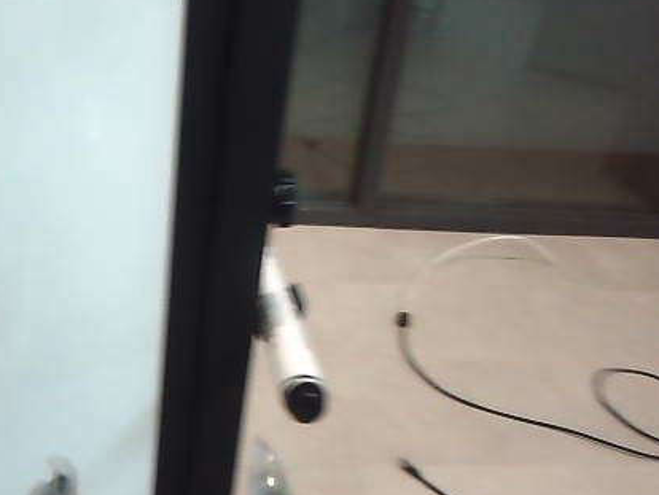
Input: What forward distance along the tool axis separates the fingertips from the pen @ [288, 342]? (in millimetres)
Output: Approximately 137 mm.
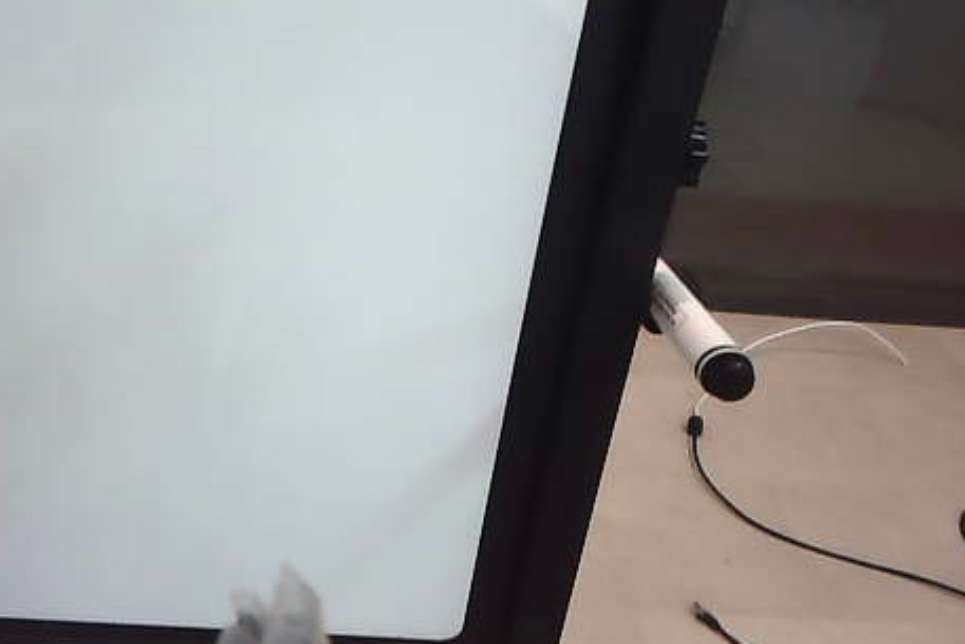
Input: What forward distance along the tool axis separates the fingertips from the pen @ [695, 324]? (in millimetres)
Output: Approximately 179 mm.
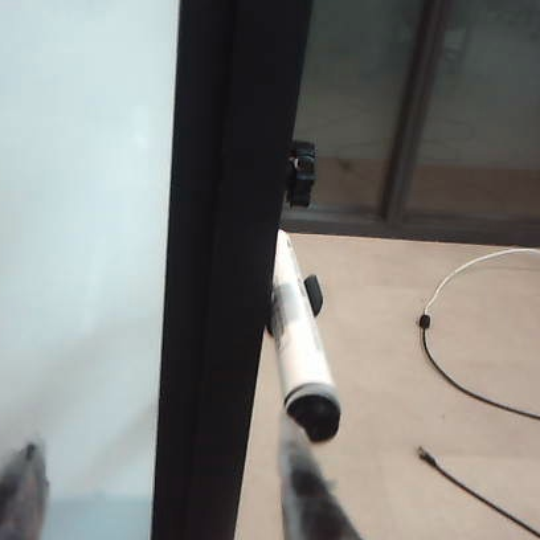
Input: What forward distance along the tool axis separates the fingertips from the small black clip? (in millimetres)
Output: Approximately 109 mm.
